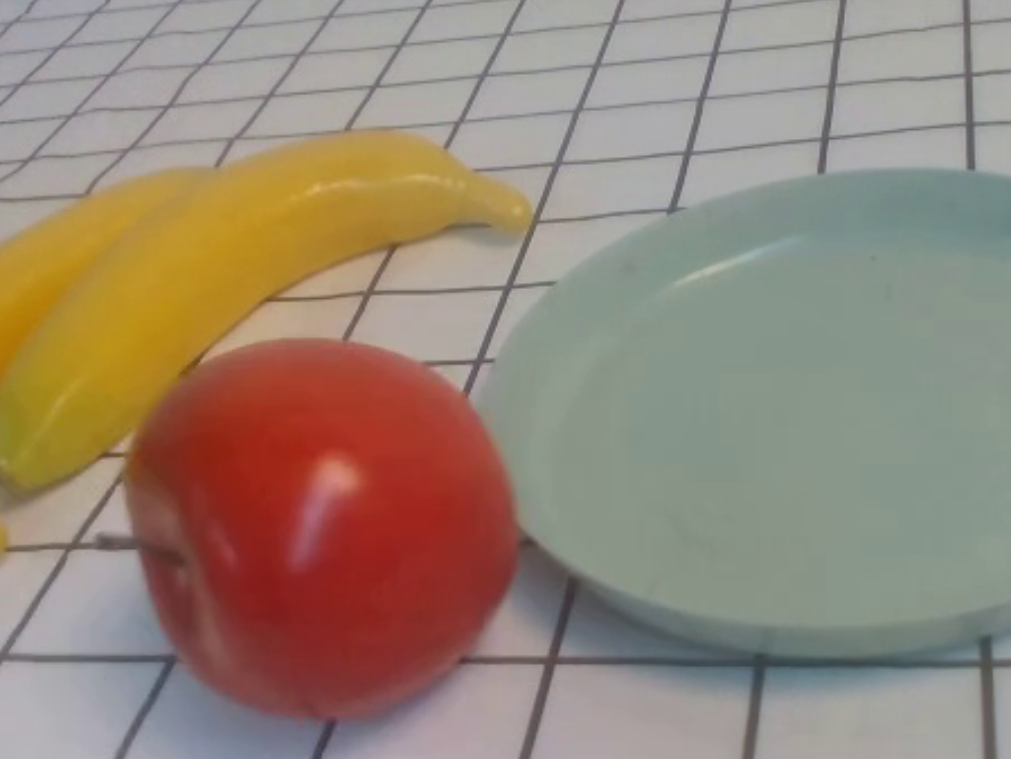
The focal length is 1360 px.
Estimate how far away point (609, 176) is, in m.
0.500
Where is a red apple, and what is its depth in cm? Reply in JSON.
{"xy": [318, 494], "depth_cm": 27.6}
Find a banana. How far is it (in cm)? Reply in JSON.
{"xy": [298, 208], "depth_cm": 44.0}
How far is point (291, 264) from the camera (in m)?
0.448
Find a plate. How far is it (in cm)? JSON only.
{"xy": [879, 411], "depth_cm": 36.2}
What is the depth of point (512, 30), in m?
0.621
